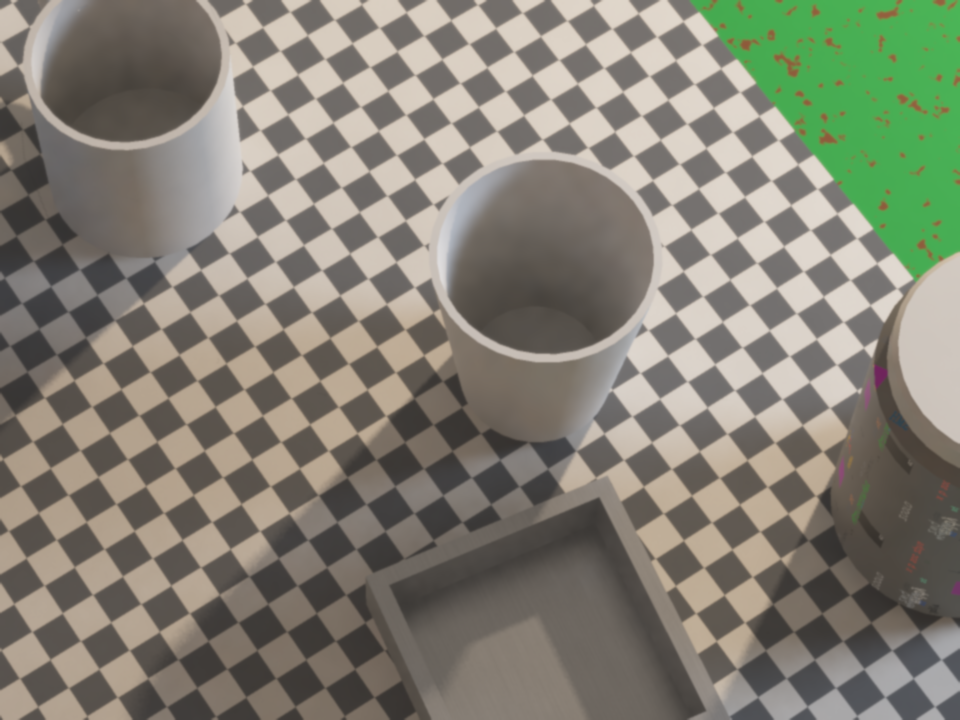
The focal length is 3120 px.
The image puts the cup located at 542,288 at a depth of 1.193 m.
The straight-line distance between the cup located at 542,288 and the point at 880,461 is 0.173 m.
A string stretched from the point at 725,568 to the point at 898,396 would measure 0.146 m.
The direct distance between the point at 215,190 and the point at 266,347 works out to 0.063 m.
